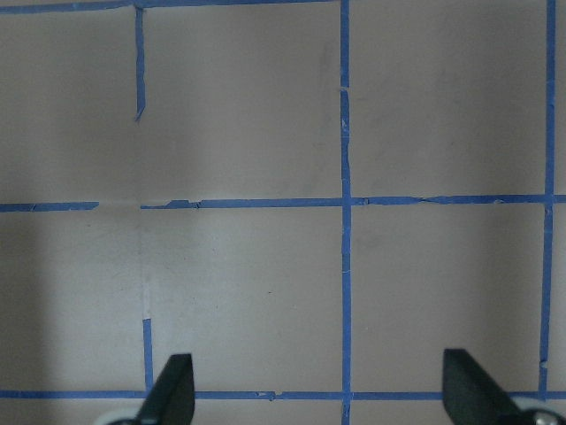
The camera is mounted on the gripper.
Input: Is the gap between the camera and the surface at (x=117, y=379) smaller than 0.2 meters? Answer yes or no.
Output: No.
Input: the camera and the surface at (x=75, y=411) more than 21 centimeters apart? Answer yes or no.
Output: Yes.
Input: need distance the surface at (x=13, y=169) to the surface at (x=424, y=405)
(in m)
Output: Approximately 0.586 meters.
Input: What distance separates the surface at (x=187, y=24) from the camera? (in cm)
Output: Approximately 48.8 centimeters.
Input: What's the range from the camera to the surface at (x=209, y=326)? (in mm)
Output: Approximately 510 millimeters.
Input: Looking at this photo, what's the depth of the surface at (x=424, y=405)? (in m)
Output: Approximately 0.505 meters.
